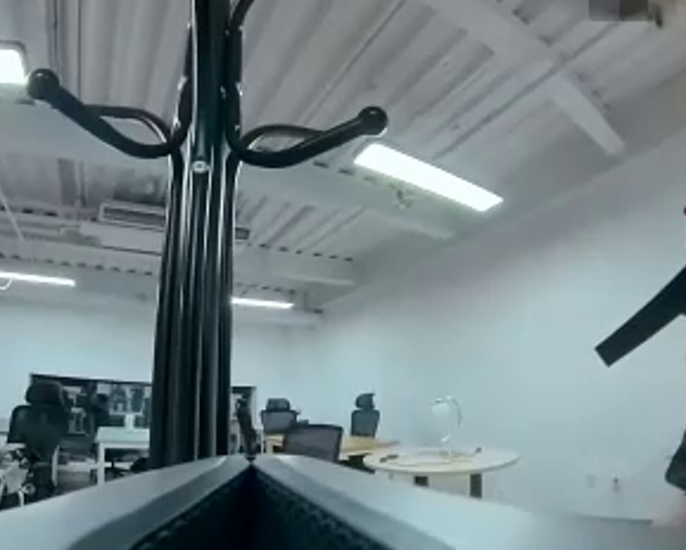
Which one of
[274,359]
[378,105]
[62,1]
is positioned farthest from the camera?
[274,359]

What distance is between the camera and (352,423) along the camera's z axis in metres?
3.752

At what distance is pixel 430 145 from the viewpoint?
275.9 centimetres

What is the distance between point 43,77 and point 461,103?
2.637 m

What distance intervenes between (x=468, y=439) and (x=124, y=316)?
434.8 cm

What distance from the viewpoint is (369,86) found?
84.38 inches

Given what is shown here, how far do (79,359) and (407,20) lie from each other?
492.9 centimetres

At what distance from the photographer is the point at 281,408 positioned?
4.542 meters

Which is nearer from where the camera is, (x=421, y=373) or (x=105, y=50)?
(x=105, y=50)

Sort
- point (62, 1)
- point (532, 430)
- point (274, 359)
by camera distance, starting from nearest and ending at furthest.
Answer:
1. point (62, 1)
2. point (532, 430)
3. point (274, 359)

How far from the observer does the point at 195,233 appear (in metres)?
0.215

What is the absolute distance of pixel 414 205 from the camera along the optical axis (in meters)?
3.368

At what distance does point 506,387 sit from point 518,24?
2.700 metres

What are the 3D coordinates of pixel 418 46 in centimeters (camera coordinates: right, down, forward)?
(48.4, -127.8, 189.8)

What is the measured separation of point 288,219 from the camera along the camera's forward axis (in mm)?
3653

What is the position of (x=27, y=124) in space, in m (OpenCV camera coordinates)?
(-1.927, -1.002, 1.600)

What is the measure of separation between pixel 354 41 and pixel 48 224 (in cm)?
290.2

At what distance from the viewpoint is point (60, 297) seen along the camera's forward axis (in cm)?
357.9

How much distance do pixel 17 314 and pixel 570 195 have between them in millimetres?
6141

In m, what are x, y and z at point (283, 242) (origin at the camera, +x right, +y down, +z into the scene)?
(-0.685, -0.380, 4.208)

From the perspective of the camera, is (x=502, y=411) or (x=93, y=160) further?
(x=502, y=411)

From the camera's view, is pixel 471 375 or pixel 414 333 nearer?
pixel 471 375

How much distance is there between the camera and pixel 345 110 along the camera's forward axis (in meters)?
2.315
